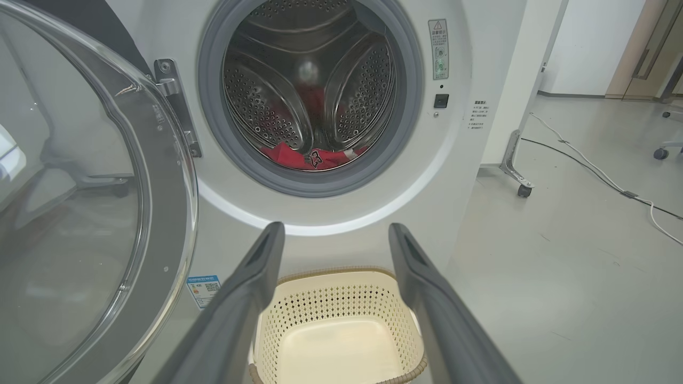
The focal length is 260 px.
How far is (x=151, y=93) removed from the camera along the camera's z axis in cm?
20.5

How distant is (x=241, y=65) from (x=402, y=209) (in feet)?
1.651

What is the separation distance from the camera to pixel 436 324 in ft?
0.187

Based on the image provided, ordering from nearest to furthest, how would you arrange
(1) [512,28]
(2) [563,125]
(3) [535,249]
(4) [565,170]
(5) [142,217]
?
(5) [142,217] < (1) [512,28] < (3) [535,249] < (4) [565,170] < (2) [563,125]

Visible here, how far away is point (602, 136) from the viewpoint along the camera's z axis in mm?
1610

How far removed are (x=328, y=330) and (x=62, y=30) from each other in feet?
1.884

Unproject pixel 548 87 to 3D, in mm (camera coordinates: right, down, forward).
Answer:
(1988, -989, 2428)

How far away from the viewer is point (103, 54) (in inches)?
6.83

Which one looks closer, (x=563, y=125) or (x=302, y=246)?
(x=302, y=246)

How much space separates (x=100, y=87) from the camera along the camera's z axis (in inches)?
8.04

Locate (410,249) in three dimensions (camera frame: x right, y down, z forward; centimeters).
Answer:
(2.1, 1.9, 8.0)

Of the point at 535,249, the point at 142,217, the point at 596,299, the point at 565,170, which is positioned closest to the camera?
the point at 142,217

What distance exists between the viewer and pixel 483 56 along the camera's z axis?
0.348 meters

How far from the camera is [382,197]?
1.555ft

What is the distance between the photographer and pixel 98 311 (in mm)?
221

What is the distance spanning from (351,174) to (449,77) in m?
0.209

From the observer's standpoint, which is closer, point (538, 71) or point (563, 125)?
point (538, 71)

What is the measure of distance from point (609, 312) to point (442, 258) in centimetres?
44.2

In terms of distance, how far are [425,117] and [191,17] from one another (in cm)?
34.3

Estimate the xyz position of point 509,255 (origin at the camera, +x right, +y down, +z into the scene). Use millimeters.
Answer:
(485, 193, 746)

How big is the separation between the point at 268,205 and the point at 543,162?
143.1 centimetres

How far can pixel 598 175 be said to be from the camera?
3.904 feet

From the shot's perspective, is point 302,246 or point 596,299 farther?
point 596,299
